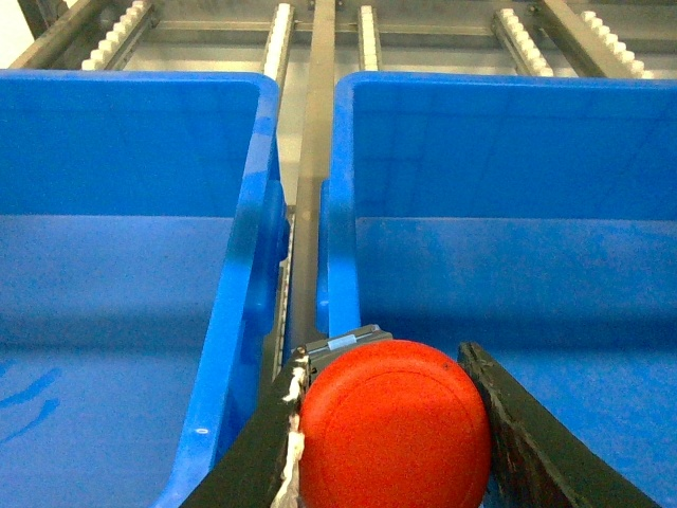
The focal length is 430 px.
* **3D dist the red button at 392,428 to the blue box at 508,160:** 37.4 centimeters
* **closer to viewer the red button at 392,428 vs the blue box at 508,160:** the red button
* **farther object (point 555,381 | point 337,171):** point 555,381
